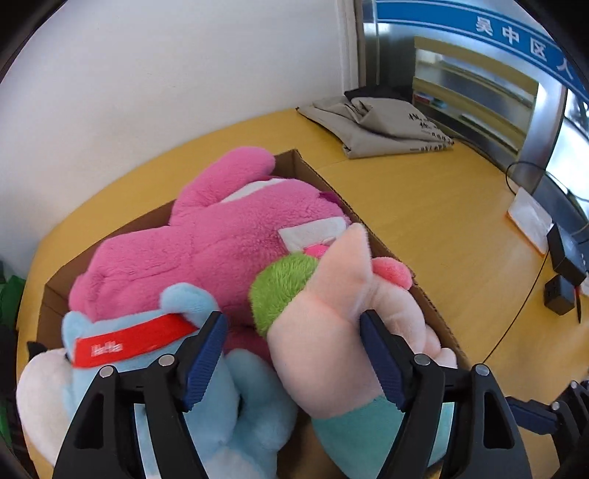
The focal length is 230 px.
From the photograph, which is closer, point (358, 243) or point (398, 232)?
point (358, 243)

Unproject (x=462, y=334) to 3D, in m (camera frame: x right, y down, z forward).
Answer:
(0.192, 0.091, 0.186)

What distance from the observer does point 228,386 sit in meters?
0.114

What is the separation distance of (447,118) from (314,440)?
804mm

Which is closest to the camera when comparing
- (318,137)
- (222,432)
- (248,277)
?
(222,432)

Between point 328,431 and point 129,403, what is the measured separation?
0.340 feet

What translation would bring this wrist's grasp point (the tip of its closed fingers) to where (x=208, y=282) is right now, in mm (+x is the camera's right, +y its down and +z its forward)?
(-56, -14, 18)

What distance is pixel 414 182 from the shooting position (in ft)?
1.141

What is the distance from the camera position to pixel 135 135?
0.482 metres

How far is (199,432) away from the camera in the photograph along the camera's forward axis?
0.266ft

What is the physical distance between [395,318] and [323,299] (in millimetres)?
39

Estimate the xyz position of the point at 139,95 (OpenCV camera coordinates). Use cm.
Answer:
(-41.5, -43.3, 40.4)

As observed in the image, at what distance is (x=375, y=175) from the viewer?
36.7 cm

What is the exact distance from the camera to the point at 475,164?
1.255 feet

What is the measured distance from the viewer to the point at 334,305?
0.106 meters

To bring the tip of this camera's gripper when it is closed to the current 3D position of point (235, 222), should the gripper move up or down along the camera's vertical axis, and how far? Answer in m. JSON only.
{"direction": "up", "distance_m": 0.055}

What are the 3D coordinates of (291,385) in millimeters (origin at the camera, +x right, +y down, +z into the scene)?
(1, 69, 104)

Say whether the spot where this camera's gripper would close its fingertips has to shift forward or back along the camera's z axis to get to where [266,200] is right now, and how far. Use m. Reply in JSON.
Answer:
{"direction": "forward", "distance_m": 0.028}

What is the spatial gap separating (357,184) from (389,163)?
0.110m

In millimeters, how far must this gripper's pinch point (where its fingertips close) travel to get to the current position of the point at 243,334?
50

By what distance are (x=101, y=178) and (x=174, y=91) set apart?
0.351 metres

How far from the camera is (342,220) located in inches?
6.48

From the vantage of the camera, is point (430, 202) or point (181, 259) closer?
point (181, 259)

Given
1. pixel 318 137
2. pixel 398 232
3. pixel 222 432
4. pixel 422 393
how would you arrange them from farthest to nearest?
pixel 318 137 → pixel 398 232 → pixel 222 432 → pixel 422 393

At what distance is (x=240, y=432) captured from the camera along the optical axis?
0.113m

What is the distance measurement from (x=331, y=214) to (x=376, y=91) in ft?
2.085

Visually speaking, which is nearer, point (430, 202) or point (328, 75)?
point (430, 202)
